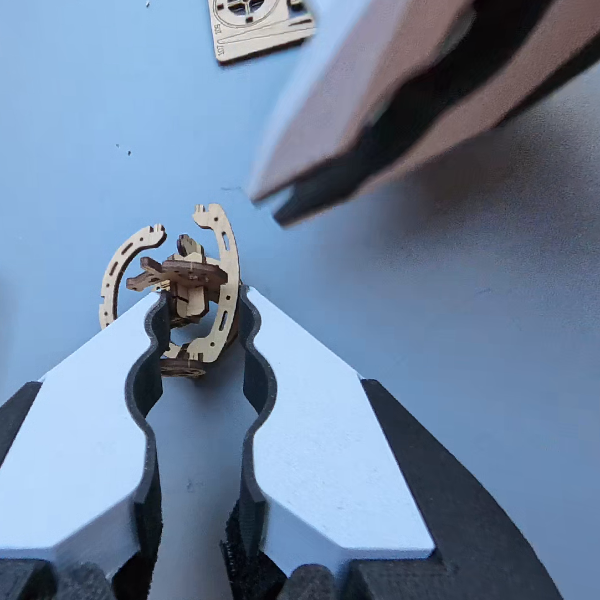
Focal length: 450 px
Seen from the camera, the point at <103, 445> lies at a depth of 7.2cm.
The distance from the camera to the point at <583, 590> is 13.8cm.
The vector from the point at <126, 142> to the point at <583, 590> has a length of 22.6cm.
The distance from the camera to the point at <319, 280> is 17.1cm.
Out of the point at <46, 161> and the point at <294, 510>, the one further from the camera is the point at <46, 161>.
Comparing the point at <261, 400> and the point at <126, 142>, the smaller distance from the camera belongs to the point at <261, 400>.
